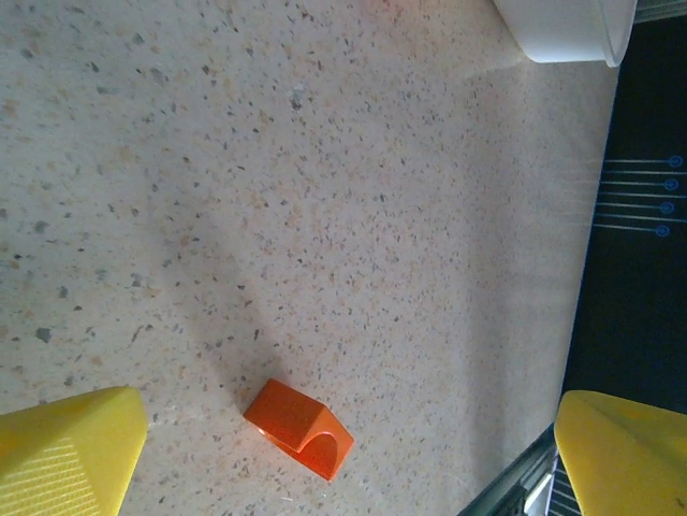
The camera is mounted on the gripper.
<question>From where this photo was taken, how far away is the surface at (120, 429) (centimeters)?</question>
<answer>8.5 cm</answer>
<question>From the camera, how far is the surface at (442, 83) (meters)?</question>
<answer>0.248 m</answer>
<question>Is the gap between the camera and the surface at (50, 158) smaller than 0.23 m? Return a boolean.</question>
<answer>true</answer>
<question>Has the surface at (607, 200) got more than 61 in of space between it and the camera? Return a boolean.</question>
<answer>false</answer>
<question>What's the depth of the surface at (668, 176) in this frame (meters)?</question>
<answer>0.655 m</answer>
